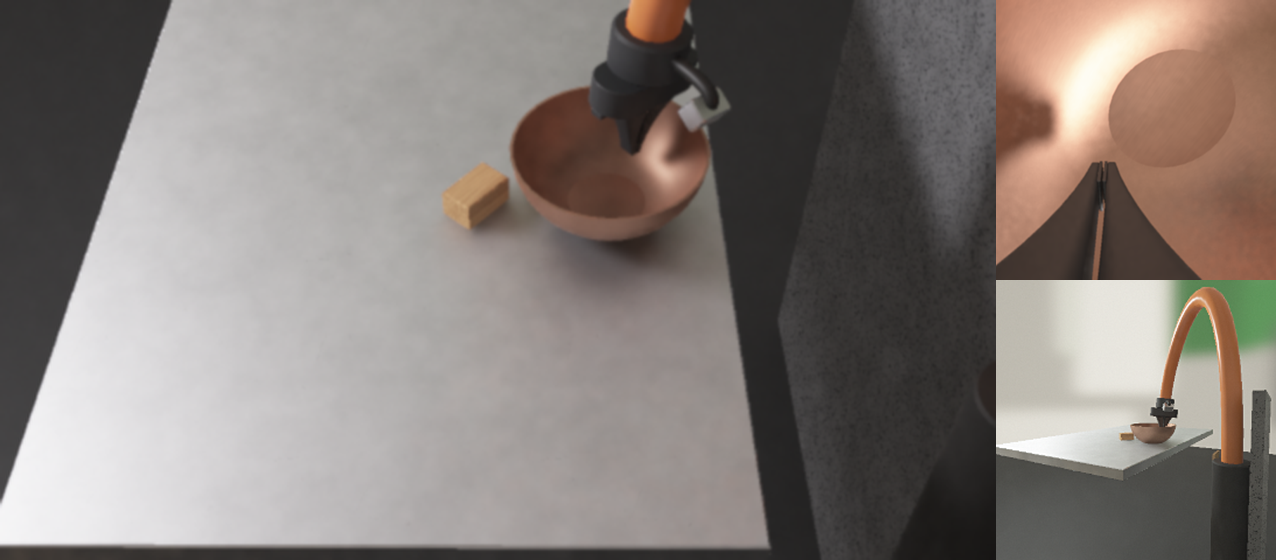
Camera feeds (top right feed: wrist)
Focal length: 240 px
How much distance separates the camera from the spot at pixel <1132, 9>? The spot at pixel <1132, 9> has a depth from the camera of 10.1 cm.
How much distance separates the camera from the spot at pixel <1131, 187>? The spot at pixel <1131, 187> has a depth from the camera of 16.2 cm.
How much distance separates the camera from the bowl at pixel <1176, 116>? The bowl at pixel <1176, 116> has a depth from the camera of 14.4 cm.
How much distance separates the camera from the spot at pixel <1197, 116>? The spot at pixel <1197, 116> has a depth from the camera of 14.7 cm.
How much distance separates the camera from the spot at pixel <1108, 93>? The spot at pixel <1108, 93> has a depth from the camera of 13.0 cm.
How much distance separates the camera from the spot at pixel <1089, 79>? The spot at pixel <1089, 79> has a depth from the camera of 12.1 cm.
